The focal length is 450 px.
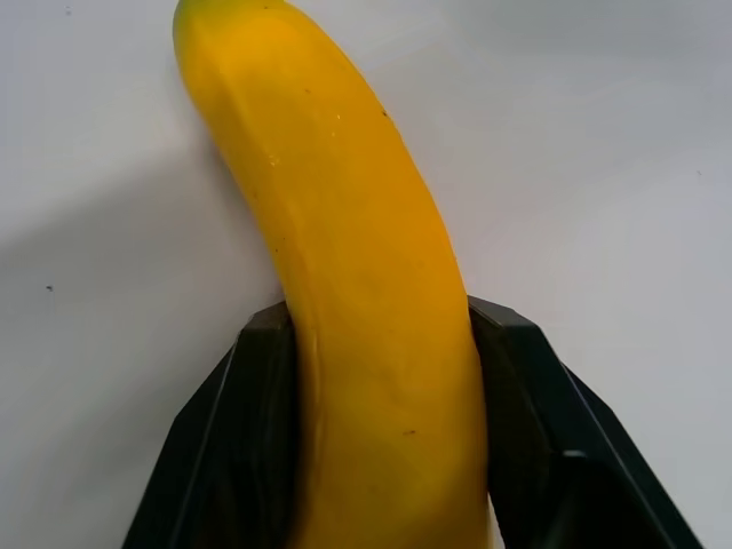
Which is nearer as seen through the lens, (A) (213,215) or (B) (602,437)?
(B) (602,437)

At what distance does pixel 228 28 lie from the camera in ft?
0.281

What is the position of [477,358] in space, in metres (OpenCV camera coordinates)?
(0.020, 0.014, 0.076)

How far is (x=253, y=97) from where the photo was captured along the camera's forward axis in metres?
0.082

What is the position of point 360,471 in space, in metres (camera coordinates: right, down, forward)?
(0.000, 0.029, 0.067)

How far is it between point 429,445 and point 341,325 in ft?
0.074

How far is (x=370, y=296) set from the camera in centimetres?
7.2

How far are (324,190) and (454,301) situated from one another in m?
0.029

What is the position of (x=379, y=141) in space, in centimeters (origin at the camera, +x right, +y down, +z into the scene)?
(0.4, -2.5, 8.4)

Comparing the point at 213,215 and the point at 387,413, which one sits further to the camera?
the point at 213,215

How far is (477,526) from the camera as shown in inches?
2.79

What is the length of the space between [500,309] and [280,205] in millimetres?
44

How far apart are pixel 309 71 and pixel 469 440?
0.231 ft

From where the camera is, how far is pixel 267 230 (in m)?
0.081

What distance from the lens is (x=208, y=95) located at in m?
0.088

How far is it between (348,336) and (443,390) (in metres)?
0.017

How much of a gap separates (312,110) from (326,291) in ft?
0.109

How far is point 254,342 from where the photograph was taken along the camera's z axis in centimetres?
7.1

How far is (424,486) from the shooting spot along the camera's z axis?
0.217ft

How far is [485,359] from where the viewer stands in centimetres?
7.5
